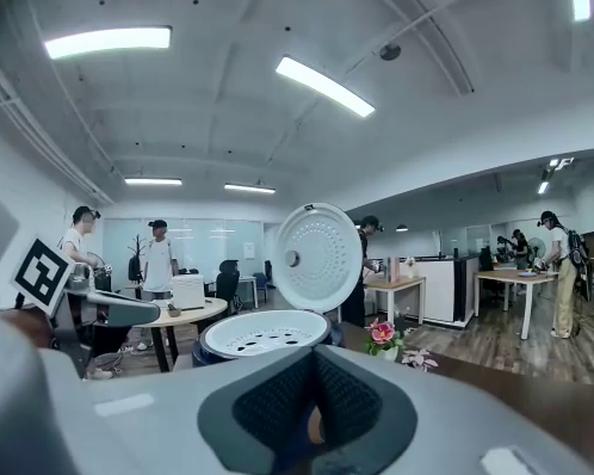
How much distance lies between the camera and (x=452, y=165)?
188.9cm

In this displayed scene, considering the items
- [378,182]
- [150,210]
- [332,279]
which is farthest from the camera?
[150,210]

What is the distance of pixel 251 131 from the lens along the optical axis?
10.428 feet

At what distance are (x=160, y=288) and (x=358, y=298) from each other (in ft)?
7.436

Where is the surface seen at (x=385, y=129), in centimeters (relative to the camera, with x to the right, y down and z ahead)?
(144.7, -186.5, 262.9)

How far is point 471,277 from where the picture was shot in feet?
5.898

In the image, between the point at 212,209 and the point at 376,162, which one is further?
the point at 212,209

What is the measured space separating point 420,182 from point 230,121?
3.501 m

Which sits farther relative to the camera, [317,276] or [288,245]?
[288,245]

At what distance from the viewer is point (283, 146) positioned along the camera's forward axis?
3149 mm

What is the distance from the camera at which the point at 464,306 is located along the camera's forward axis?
1.628m

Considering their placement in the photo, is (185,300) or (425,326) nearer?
(185,300)

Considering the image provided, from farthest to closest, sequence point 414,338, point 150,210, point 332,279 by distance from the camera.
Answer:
point 150,210 → point 414,338 → point 332,279

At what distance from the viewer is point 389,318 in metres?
1.688

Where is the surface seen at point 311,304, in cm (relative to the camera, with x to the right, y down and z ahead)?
(3.4, 15.8, 40.2)

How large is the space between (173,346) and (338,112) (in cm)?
350.9

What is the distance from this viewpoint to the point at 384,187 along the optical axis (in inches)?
111.33

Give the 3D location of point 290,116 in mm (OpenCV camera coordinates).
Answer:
(-141, -2022, 2764)

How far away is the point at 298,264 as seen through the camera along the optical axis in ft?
1.486

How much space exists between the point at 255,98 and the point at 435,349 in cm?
446.3

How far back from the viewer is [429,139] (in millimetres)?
2109

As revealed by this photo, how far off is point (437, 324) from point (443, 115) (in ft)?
9.830

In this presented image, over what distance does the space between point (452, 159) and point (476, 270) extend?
172.3 cm
